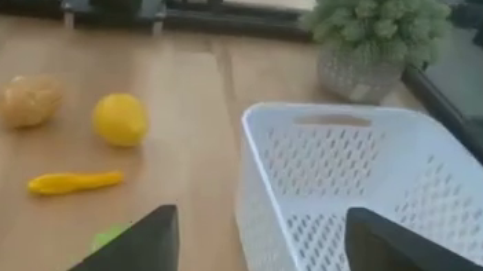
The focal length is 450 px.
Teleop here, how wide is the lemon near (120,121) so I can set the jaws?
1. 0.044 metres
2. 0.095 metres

1. 0.044 metres

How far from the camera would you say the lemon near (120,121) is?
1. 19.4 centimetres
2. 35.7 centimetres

2. 35.7 centimetres

